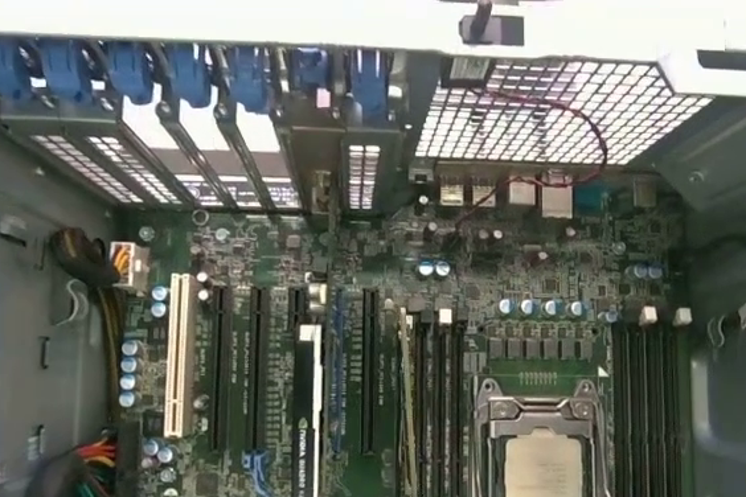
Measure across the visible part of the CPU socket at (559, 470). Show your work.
Real size ≈ 7.4 cm
Edges: (475, 469), (606, 471)
Apparent size = √((606 − 475)² + (471 − 469)²) = 131 px
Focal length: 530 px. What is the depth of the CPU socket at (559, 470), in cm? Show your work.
Distance from the camera = focal length × real size / apparent size = 530 × 7.4 / 131 = 29.9 cm
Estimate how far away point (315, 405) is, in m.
0.220
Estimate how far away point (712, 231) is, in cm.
28.4
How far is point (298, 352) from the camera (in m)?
0.221
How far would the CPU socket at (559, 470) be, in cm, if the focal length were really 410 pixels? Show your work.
Distance from the camera = focal length × real size / apparent size = 410 × 7.4 / 131 = 23.2 cm
